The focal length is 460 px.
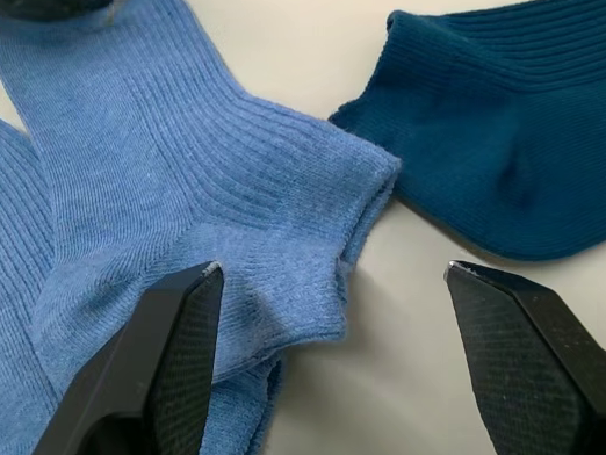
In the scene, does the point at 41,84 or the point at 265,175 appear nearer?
the point at 265,175

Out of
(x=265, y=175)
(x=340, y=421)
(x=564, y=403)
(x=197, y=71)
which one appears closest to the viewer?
(x=564, y=403)

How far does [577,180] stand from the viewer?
0.115 meters

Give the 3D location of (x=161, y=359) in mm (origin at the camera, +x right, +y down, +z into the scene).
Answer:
(-20, 19, 63)

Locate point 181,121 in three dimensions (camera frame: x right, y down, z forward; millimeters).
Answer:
(-42, -36, 155)

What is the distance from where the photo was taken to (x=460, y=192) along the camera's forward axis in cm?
11.8

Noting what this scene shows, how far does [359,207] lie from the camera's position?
0.122 m

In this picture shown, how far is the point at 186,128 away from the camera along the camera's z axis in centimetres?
15.4

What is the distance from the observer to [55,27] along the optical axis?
0.189 metres

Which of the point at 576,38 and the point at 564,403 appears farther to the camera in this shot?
the point at 576,38

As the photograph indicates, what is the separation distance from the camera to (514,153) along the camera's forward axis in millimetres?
120

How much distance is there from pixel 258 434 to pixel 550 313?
70 mm

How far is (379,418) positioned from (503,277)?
4.2cm

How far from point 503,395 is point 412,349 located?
0.100ft

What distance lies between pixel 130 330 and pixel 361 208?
71 millimetres

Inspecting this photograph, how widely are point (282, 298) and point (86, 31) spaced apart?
14.7cm

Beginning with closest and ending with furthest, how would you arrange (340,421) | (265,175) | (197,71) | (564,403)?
(564,403) < (340,421) < (265,175) < (197,71)

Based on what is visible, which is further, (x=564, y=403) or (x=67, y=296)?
(x=67, y=296)

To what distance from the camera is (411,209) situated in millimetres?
123

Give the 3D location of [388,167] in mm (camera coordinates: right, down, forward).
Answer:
(23, -16, 121)

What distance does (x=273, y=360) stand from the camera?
114mm

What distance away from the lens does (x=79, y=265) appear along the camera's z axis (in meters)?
0.132

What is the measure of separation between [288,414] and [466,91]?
10.1 centimetres
